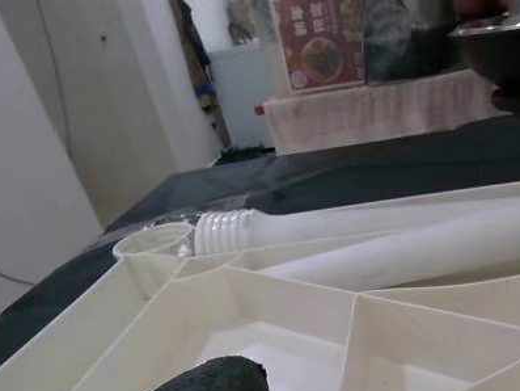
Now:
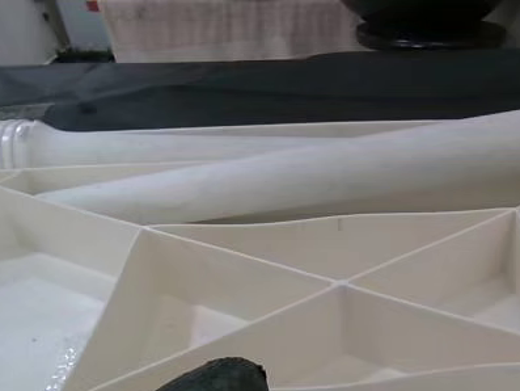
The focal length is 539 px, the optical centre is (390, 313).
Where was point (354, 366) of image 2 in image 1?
out of view
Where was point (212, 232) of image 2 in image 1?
[421, 295]
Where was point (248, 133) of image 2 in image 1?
[430, 201]
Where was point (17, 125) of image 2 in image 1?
[240, 214]
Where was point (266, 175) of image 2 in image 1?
[459, 237]
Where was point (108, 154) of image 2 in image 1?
[312, 231]
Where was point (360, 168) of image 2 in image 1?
out of view
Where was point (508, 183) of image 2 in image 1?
out of view
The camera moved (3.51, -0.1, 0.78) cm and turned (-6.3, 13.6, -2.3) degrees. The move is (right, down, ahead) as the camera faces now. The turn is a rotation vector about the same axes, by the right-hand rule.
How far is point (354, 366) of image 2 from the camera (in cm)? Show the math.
In image 1: out of view, so can't triangulate
Depth ≈ 20.8 cm
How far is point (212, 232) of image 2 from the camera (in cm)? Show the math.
In image 1: (421, 295)
Lens distortion: small
Without the rotation = (421, 295) rotated by (6.3, -13.6, 2.3) degrees = (293, 233)
Shift in x = 293 - 212 = 81 px
Pixels from centre = 293 - 390 = -97 px
Depth = (focal length · move right - pixels from centre · move ahead) / shift = (539 · 3.51 - (-97) · 0.78) / 81 = (1891.89 - (-75.66)) / 81 = 1967.55 / 81 = 24.3 cm
